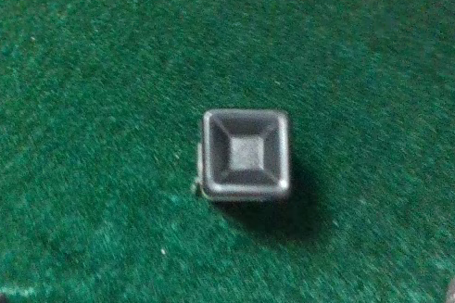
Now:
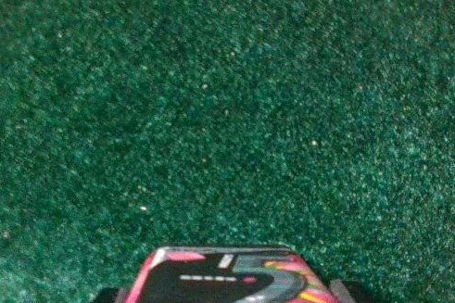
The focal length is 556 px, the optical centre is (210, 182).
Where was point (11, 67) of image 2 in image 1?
[141, 51]
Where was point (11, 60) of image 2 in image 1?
[141, 49]
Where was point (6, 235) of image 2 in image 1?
[137, 128]
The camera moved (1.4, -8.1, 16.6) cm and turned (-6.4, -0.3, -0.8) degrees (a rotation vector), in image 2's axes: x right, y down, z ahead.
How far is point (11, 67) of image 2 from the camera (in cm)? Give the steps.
Same point in image 1: (141, 51)
Lens distortion: small
Without the rotation = (141, 51) rotated by (6.4, 0.3, 0.8) degrees = (144, -17)
Disparity in x = 144 - 11 = 133 px
Pixels from centre = 144 - 210 = -66 px
Depth = (focal length · move right - pixels from centre · move ahead) / disparity = (556 · 1.4 - (-66) · 16.6) / 133 = (778.4 - (-1095.6)) / 133 = 1874 / 133 = 14.1 cm
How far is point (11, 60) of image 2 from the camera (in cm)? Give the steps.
Same point in image 1: (141, 49)
Lens distortion: small
Without the rotation = (141, 49) rotated by (6.4, 0.3, 0.8) degrees = (144, -20)
Disparity in x = 144 - 11 = 133 px
Pixels from centre = 144 - 210 = -66 px
Depth = (focal length · move right - pixels from centre · move ahead) / disparity = (556 · 1.4 - (-66) · 16.6) / 133 = (778.4 - (-1095.6)) / 133 = 1874 / 133 = 14.1 cm
